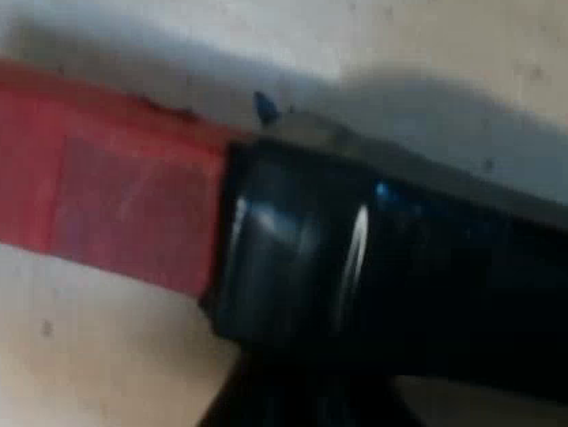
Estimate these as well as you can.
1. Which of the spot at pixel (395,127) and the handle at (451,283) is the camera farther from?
The spot at pixel (395,127)
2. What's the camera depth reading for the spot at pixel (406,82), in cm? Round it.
About 11cm
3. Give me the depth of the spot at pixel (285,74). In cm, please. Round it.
About 11cm
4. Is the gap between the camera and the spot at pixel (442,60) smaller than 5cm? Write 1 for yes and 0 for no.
0
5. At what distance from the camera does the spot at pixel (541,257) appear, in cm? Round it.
About 9cm
